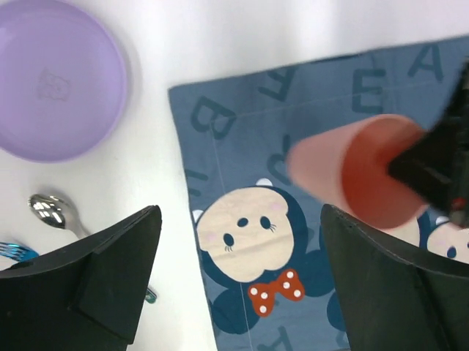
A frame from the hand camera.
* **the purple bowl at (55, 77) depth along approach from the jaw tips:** 25.2 centimeters.
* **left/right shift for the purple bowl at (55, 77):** Left: 24.2 centimeters.
